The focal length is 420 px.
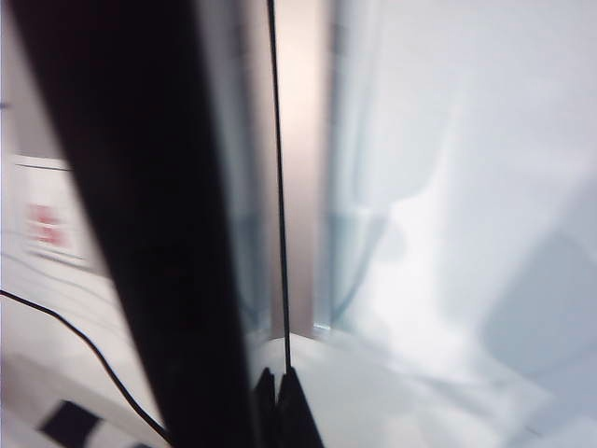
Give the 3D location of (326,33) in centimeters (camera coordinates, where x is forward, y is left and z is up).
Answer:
(19.8, -1.0, 8.8)

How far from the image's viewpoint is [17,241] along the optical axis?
47.5 cm

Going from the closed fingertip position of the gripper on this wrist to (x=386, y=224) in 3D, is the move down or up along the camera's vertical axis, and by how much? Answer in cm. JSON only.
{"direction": "up", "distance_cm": 3.6}

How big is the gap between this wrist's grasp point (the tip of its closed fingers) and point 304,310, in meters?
0.15

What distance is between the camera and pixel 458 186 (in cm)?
19.9

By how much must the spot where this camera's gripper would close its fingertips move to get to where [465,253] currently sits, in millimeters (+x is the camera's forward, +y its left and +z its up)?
(109, -87, 22)

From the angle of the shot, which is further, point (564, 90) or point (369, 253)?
point (369, 253)

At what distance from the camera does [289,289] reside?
0.25 m

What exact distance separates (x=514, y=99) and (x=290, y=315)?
164 mm

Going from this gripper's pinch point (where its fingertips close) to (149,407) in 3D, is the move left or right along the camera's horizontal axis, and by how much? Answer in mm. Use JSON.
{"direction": "left", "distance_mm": 138}

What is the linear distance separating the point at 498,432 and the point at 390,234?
115 mm

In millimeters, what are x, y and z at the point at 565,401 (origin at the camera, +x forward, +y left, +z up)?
(196, -121, -83)

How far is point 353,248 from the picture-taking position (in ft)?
0.78

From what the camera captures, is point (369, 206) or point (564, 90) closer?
point (564, 90)

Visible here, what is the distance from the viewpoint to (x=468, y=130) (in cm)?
19.1

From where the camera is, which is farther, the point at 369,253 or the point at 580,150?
the point at 369,253

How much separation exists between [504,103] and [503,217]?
0.05 m

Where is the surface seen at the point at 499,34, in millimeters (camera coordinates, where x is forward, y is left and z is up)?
(176, -81, 78)

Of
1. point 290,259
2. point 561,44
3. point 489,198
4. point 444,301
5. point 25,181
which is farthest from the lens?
point 25,181

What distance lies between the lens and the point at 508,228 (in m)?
0.19

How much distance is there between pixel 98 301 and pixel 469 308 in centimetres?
34.5

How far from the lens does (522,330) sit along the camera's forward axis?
19.9cm

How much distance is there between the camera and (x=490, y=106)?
0.604 ft

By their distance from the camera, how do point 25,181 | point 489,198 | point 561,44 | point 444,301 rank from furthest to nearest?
point 25,181, point 444,301, point 489,198, point 561,44

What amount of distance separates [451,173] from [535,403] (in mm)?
117

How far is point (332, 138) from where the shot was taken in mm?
211

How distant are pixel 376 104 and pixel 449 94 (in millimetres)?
35
